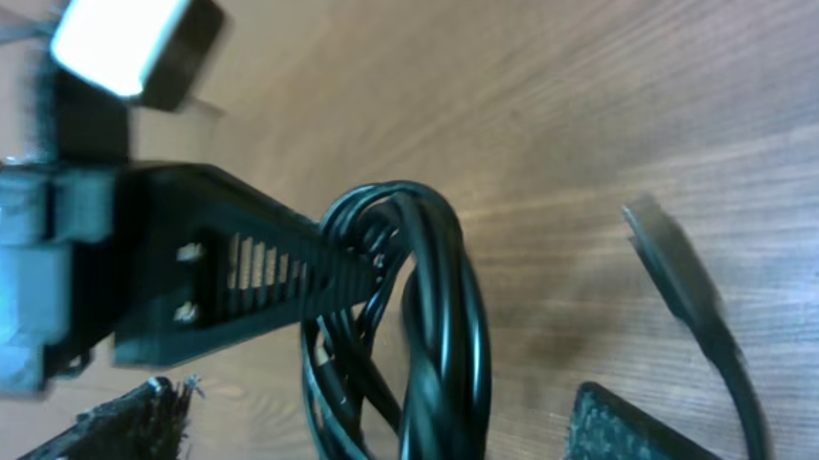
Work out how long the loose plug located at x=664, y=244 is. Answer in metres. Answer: around 0.081 metres
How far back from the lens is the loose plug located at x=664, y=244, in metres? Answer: Approximately 0.224 metres.
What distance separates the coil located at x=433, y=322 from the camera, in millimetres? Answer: I'd say 102 millimetres.
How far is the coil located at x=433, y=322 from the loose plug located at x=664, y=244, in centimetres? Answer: roughly 17.7 centimetres
